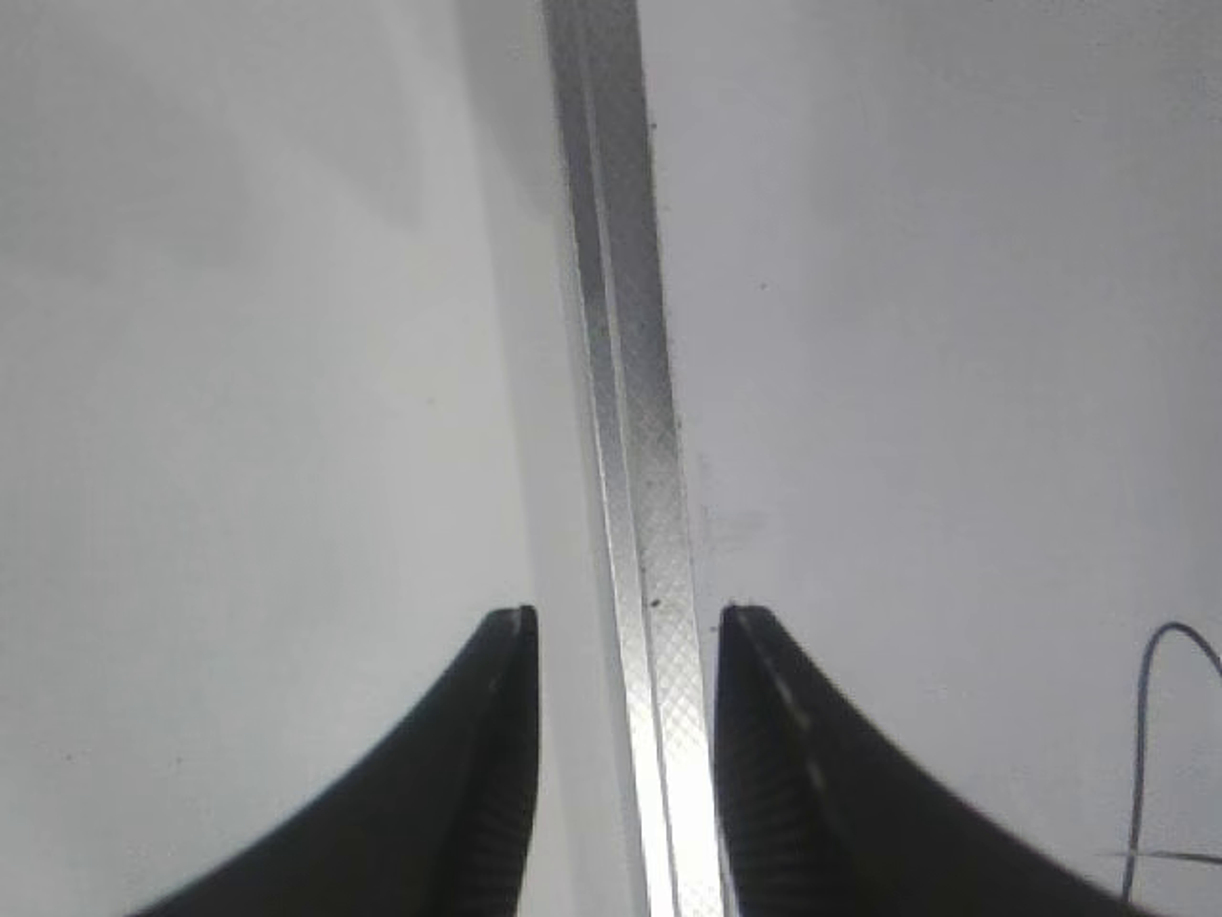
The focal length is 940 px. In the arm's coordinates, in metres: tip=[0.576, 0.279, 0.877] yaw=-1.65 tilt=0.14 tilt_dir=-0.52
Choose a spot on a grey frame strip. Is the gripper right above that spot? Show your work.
Grey frame strip: at (592, 33)
Spot straight below the gripper: (600, 489)
Error right in the picture ≈ -0.002 m
Error up in the picture ≈ 0.094 m
Picture right, in the arm's axes = (cos(yaw), sin(yaw)) = (cos(-1.65), sin(-1.65)) = (-0.079, -0.997)
Picture up, in the arm's axes = (-sin(yaw), cos(yaw)) = (0.997, -0.079)
Move = error right × picture right + error up × picture up = -0.002 × (-0.079, -0.997) + 0.094 × (0.997, -0.079) = (0.094, -0.005) m
New position = tip + move = (0.576, 0.279) + (0.094, -0.005) = (0.670, 0.274) m
Distance to move = √(0.094² + (-0.005)²) = 0.094 m
Lined up (within 0.02 m)? 0.094 ≥ 0.02, so no
